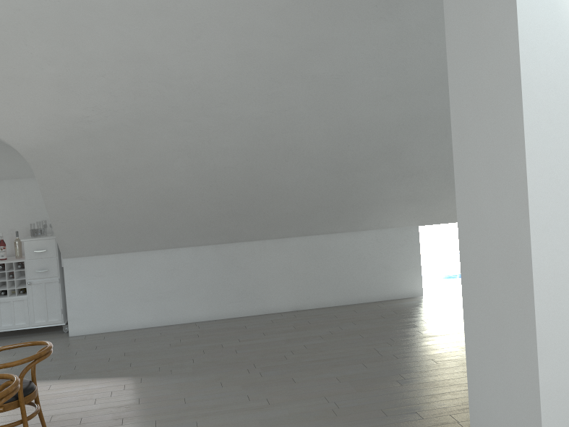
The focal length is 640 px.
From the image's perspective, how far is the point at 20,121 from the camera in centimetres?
539

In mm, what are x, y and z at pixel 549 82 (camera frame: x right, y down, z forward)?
(1191, -590, 2880)

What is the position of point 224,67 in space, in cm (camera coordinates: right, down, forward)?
(-50, -122, 529)

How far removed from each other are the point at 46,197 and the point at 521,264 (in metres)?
4.85

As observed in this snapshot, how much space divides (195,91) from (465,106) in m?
2.76

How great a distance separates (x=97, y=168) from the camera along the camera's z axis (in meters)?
6.12

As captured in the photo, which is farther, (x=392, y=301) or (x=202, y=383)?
(x=392, y=301)

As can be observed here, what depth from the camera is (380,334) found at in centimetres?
668

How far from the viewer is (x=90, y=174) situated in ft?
20.2

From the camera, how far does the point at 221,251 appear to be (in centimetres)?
776

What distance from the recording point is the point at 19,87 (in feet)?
16.6

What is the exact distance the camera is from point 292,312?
7.92 meters

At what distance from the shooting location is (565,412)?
299 cm

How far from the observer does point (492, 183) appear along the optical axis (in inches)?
125

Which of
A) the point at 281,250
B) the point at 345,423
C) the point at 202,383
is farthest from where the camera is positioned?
the point at 281,250

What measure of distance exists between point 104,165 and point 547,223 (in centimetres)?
434

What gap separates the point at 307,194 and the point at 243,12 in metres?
2.73

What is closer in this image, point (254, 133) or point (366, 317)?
point (254, 133)

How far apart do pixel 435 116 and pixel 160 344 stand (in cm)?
370

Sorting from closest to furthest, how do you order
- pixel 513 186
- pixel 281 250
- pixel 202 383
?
pixel 513 186, pixel 202 383, pixel 281 250

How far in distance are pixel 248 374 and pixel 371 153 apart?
2600mm

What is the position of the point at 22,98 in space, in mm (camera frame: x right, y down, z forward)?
(-2152, -939, 5176)

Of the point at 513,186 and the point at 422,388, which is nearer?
the point at 513,186
